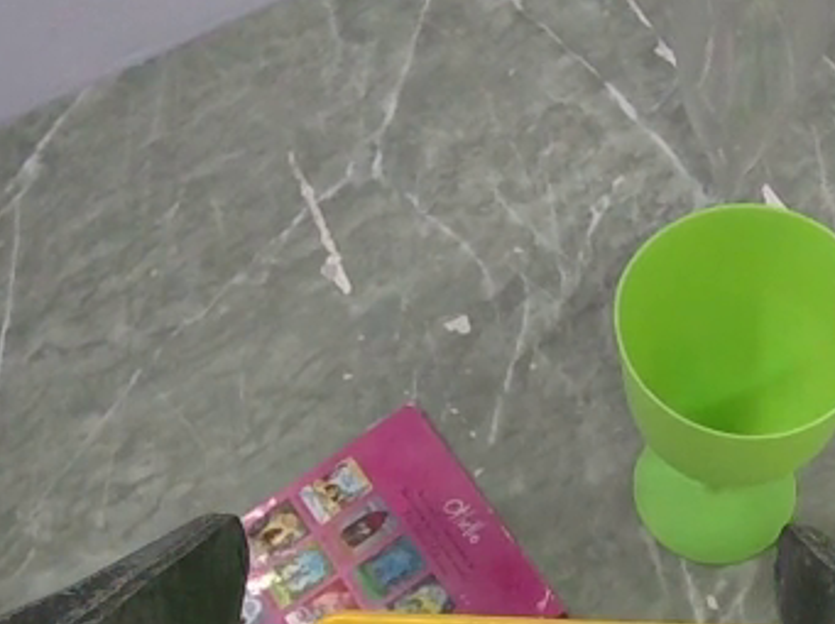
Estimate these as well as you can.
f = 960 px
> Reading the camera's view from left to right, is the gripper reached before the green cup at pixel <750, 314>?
yes
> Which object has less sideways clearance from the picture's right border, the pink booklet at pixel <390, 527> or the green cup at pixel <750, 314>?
the green cup
